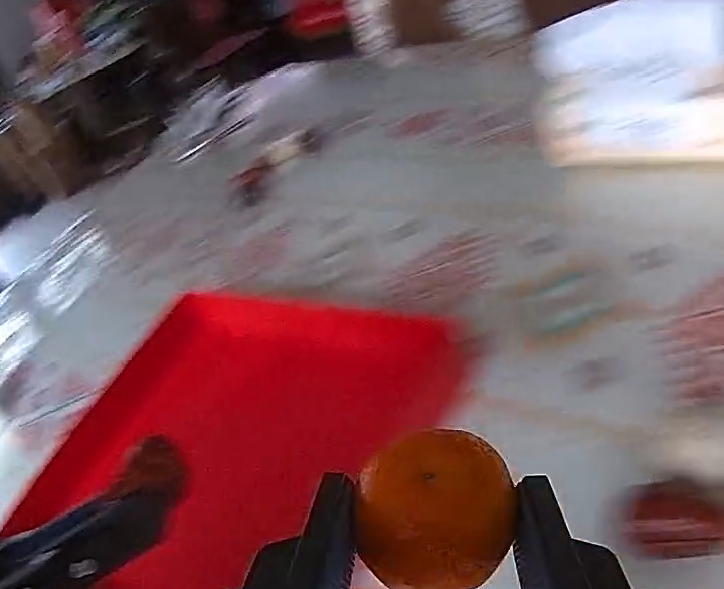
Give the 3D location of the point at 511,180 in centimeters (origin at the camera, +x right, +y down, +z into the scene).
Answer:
(11.1, -8.6, 44.9)

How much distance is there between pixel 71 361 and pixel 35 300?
8.98 inches

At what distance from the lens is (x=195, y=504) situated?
1.070 ft

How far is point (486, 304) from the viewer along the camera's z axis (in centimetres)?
35.8

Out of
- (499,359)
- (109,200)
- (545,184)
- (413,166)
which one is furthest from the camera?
(109,200)

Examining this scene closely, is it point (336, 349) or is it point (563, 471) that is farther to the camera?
point (336, 349)

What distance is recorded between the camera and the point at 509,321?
0.338 m

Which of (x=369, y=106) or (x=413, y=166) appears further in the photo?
(x=369, y=106)

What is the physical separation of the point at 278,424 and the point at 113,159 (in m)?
4.201

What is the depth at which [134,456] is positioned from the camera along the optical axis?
0.720 ft

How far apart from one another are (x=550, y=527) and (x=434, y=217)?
0.370m

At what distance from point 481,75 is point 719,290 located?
430mm

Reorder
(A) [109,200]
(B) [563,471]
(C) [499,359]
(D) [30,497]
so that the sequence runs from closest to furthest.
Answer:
1. (B) [563,471]
2. (C) [499,359]
3. (D) [30,497]
4. (A) [109,200]

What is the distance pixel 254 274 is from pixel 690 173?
34.1cm

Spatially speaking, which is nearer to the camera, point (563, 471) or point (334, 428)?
point (563, 471)

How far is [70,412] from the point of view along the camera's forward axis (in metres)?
0.468

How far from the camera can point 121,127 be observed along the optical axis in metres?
3.990

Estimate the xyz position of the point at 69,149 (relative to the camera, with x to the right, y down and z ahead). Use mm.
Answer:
(-2088, -1038, 3965)

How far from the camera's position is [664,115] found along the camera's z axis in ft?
1.186

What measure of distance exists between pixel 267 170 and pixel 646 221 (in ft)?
1.378

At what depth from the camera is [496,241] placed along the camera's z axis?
400 mm

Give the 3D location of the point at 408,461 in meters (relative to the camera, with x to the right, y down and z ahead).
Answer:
(0.009, 0.032, 0.116)

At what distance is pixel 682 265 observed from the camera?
0.313 m
